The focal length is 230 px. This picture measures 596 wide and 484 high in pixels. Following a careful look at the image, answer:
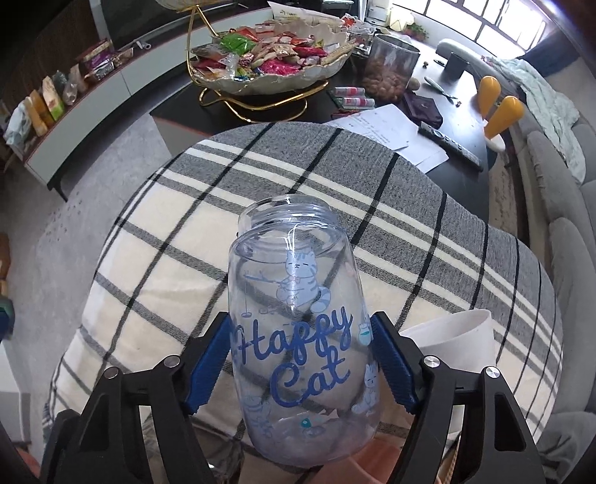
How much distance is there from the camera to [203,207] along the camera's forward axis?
169mm

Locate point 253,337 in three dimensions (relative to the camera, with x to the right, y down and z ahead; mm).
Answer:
(-18, 31, 82)

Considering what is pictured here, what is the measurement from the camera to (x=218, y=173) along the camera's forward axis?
18.1cm

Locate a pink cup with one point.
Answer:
(358,469)

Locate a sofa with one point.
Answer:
(559,209)

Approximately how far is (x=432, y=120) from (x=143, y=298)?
54.6 cm

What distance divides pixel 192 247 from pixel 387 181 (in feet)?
0.566

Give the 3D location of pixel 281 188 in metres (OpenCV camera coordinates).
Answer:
(-0.016, -0.054, 0.178)

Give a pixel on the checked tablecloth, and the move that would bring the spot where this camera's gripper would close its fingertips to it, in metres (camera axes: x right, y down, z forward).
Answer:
(179, 268), offset (-0.091, -0.028, 0.023)

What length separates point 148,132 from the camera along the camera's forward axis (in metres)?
0.861

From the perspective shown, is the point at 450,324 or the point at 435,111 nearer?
the point at 450,324

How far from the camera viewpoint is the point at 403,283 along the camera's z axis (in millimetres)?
158

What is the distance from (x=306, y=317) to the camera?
0.080 metres

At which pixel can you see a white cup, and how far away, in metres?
(455, 339), 0.084 metres

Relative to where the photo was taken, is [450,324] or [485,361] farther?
[450,324]

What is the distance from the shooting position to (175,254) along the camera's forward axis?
155 mm

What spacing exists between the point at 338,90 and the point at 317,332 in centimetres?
44.7

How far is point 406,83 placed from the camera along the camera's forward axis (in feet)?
1.137

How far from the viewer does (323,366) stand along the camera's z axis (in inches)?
2.95

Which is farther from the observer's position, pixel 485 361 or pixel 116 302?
pixel 116 302

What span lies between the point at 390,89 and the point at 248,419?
53.9cm
